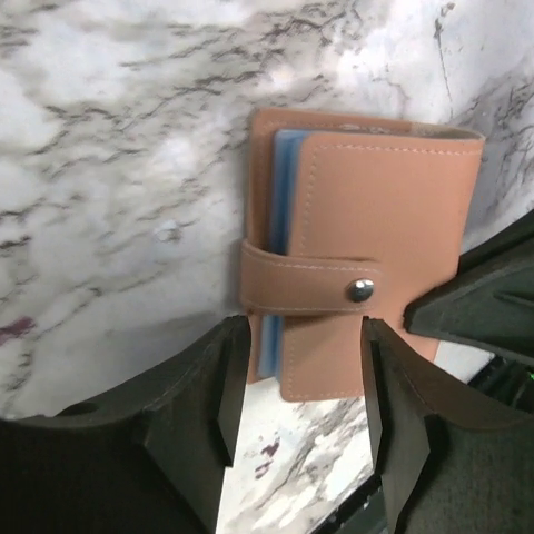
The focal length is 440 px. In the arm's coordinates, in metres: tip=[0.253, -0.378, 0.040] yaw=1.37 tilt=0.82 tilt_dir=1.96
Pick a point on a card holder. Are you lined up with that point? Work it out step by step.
Card holder: at (378, 210)
Going straight down, the gripper lands at: (296, 322)
Error right in the picture ≈ 0.024 m
Error up in the picture ≈ 0.039 m
Picture right, in the arm's axes = (cos(yaw), sin(yaw)) = (cos(1.37), sin(1.37)) = (0.199, 0.980)
Picture up, in the arm's axes = (-sin(yaw), cos(yaw)) = (-0.980, 0.199)
Move = error right * picture right + error up * picture up = 0.024 * (0.199, 0.980) + 0.039 * (-0.980, 0.199) = (-0.033, 0.031) m
Goal = tip + move = (0.253, -0.378) + (-0.033, 0.031) = (0.220, -0.347) m
Length of the move = sqrt((-0.033)^2 + 0.031^2) = 0.045 m
Lined up (within 0.02 m)? 0.045 >= 0.02, so no
